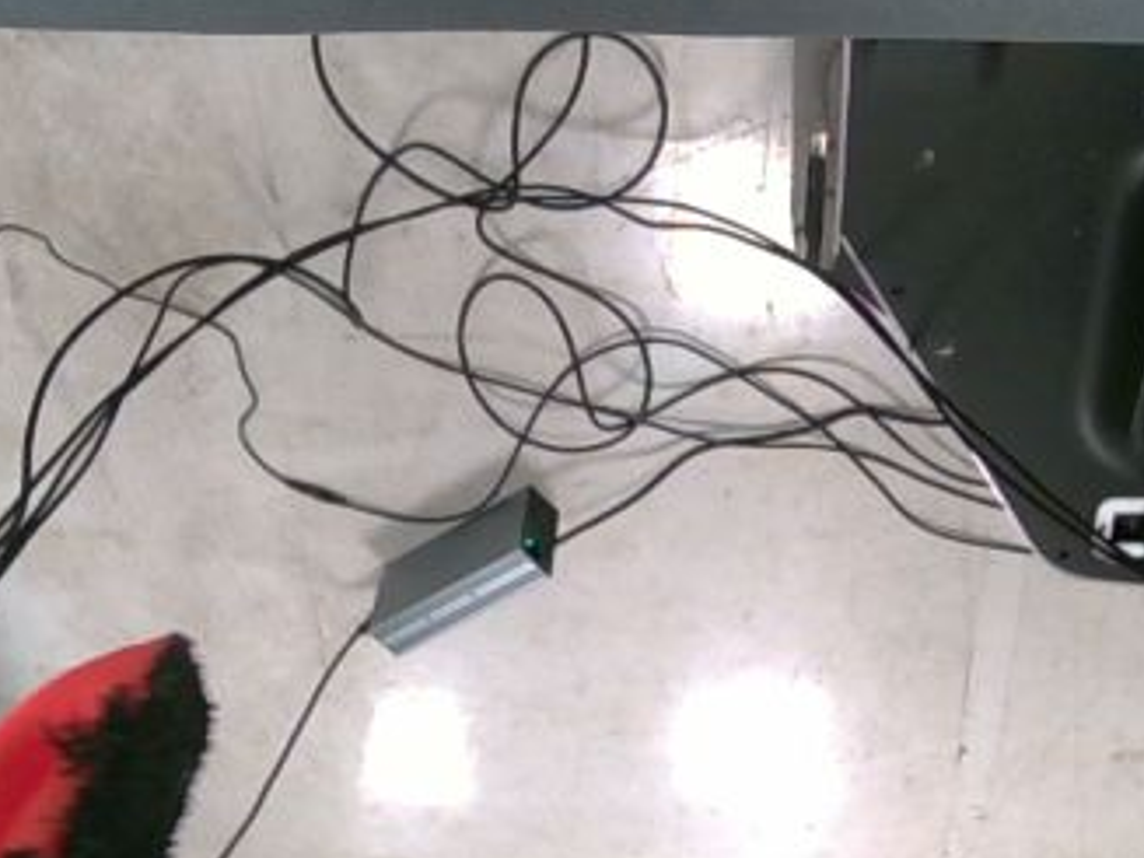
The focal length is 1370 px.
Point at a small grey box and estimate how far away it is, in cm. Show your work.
Location: (463, 572)
Edges: (368, 623), (558, 518)
Apparent size = √((558 − 368)² + (623 − 518)²) = 217 px
Physical size ≈ 22.5 cm
Distance = focal length × physical size ÷ apparent size = 1370 × 22.5 ÷ 217 = 142.1 cm
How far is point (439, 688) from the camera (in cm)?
161.8
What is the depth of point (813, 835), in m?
1.768
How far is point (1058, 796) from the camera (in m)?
1.717
